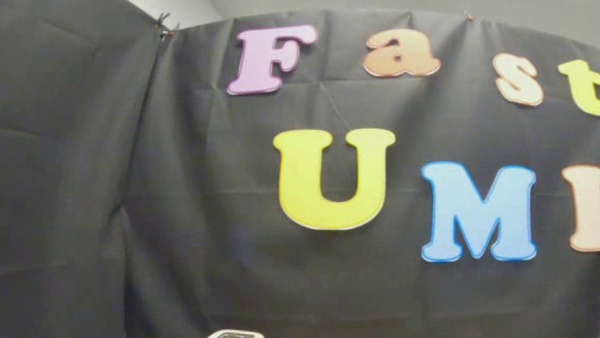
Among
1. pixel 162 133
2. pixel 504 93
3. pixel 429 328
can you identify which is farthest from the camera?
pixel 162 133

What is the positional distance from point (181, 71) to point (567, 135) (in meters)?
1.391

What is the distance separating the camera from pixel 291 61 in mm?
1084

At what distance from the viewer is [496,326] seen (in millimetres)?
765

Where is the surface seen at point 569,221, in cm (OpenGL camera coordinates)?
(85.2, -13.1, -78.4)

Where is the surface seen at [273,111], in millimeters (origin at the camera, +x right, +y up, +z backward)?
(-87, 213, -1058)

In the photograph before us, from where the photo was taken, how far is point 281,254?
0.951 metres

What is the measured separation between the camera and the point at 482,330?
0.773m

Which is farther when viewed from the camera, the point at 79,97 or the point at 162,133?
the point at 162,133

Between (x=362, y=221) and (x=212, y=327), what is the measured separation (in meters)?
0.632

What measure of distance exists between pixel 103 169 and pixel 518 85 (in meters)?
1.383

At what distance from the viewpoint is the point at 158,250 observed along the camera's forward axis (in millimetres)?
1000

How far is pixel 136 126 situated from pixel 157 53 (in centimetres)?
39.1

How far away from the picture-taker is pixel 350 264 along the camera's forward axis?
90.5 centimetres

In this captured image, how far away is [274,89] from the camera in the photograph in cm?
107.6

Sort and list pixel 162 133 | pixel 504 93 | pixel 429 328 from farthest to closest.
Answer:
pixel 162 133 → pixel 504 93 → pixel 429 328

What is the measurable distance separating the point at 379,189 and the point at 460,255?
325 mm

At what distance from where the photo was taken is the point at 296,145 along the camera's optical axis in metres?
1.008

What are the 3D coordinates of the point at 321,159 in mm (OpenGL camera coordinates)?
(62, 34, -988)

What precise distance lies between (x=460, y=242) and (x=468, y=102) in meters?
0.502

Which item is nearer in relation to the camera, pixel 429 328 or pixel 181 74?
pixel 429 328

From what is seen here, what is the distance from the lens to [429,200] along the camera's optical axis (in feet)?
2.943
